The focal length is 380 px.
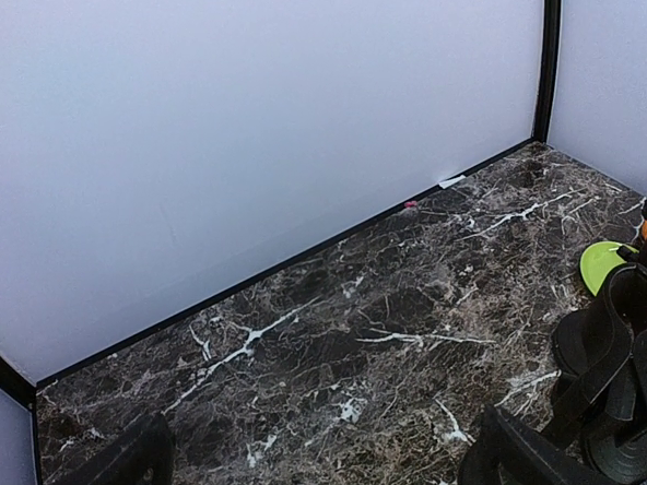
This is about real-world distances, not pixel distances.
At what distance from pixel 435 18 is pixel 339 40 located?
7.31 inches

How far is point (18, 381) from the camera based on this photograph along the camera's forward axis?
0.417 metres

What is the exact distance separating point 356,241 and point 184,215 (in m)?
0.264

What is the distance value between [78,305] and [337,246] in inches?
15.59

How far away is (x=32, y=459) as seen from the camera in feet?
1.202

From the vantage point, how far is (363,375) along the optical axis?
408mm

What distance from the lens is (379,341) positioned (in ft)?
1.449

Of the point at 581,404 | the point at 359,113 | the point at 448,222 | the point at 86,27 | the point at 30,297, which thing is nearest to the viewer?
the point at 581,404

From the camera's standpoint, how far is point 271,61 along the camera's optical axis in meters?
0.419

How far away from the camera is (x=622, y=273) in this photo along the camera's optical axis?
16.7 cm

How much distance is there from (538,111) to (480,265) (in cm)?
52.9

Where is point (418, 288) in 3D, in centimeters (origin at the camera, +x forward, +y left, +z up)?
(49.5, -12.8, -6.3)

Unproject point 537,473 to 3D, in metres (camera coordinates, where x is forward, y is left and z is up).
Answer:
(0.060, -0.046, -0.049)

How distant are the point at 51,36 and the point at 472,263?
598mm

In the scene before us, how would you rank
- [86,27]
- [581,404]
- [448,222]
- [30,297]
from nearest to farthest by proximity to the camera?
[581,404] → [86,27] → [30,297] → [448,222]

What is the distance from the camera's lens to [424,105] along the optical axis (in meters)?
0.580

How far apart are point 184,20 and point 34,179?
24.6cm

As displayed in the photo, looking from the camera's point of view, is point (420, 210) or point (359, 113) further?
point (420, 210)

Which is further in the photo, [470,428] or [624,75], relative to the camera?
[624,75]

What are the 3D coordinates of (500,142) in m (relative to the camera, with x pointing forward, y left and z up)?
(0.748, -0.391, 0.220)

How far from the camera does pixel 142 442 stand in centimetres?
7.6

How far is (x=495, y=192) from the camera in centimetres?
63.1

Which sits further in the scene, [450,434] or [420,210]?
[420,210]
